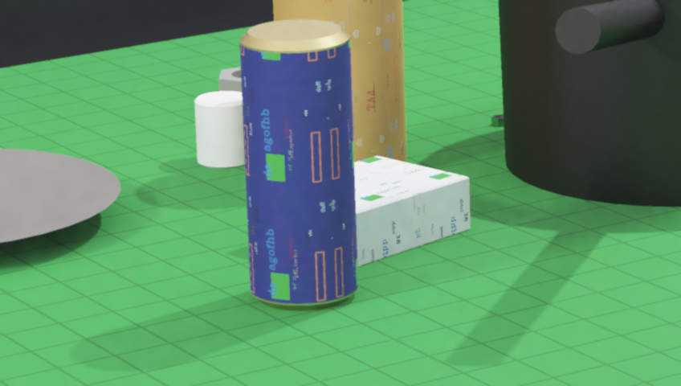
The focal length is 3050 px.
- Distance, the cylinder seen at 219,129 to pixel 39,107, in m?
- 0.20 m.
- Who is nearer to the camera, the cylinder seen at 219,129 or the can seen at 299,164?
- The can.
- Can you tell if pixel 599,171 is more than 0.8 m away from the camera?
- Yep.
